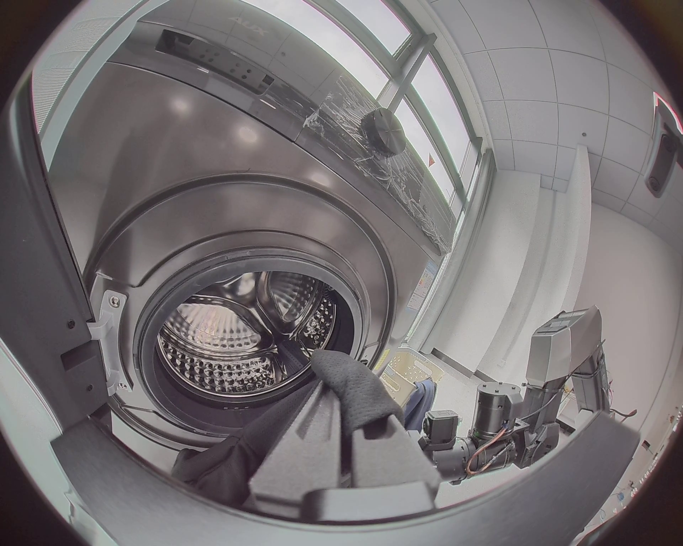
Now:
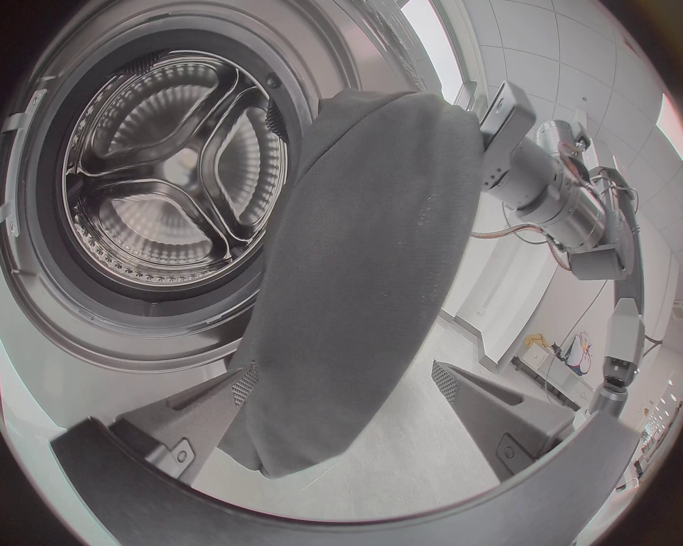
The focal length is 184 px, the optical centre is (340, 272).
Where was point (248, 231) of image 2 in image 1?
[290, 327]
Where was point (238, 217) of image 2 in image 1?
[283, 316]
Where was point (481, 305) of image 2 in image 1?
[500, 357]
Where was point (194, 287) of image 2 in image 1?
[266, 396]
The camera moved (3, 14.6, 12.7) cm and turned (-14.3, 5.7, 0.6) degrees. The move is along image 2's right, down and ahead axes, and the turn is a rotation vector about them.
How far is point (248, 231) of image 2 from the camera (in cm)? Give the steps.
In image 1: (290, 327)
Lens distortion: too large to triangulate
Depth ≈ 47.5 cm
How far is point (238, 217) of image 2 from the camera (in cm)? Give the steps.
In image 1: (283, 316)
Lens distortion: too large to triangulate
Depth ≈ 43.5 cm
